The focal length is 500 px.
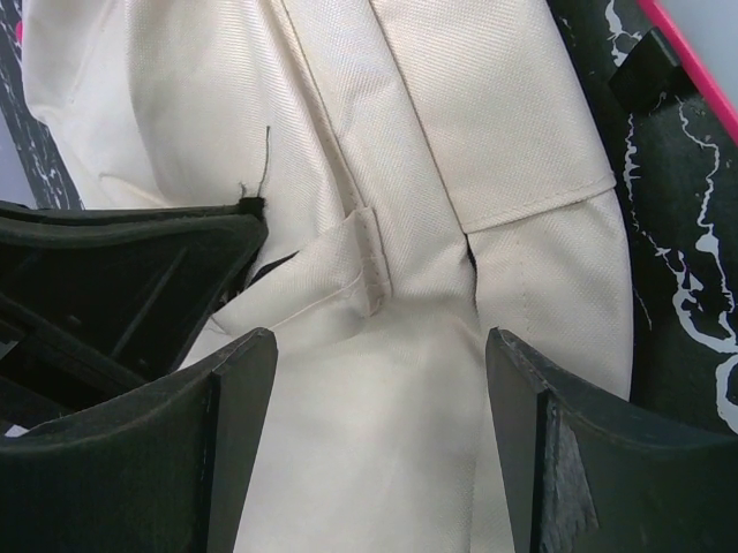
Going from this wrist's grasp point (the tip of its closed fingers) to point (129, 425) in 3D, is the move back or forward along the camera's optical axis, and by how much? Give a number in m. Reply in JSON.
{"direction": "back", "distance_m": 0.072}

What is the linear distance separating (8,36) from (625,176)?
0.641 m

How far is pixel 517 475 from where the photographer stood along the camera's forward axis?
111 millimetres

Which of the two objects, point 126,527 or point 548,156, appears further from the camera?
point 548,156

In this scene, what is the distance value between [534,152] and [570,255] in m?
0.033

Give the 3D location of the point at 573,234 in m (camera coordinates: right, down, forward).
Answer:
(0.062, -0.013, 0.146)

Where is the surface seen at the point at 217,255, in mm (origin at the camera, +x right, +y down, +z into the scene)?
(-60, -9, 204)

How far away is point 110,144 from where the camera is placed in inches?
10.57

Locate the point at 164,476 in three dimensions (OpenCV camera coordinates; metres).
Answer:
(-0.032, 0.032, 0.081)

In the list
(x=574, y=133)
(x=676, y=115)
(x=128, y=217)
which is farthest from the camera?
(x=128, y=217)

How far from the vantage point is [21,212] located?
17.3 cm

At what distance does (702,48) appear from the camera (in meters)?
0.128

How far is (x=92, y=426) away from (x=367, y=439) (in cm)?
15.1

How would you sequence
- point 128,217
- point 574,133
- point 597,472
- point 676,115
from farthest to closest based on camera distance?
point 128,217 → point 676,115 → point 574,133 → point 597,472

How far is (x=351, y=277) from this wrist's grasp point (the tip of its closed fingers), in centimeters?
3.1

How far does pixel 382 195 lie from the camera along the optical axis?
16.9 centimetres

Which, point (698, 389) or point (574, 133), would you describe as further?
point (698, 389)

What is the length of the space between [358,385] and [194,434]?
123 mm

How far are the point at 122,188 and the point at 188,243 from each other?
3.97 inches

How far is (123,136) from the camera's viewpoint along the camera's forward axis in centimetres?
25.7

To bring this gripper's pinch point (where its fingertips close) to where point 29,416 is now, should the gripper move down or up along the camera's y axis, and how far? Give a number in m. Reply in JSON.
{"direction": "down", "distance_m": 0.023}

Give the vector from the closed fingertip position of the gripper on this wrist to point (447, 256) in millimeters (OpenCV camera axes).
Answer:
(24, -26, 21)

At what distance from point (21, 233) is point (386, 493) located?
0.531 feet

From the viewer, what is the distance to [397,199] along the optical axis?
16.8cm

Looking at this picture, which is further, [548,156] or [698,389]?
[698,389]

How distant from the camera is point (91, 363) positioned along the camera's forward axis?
0.557 feet

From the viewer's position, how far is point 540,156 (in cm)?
14.5
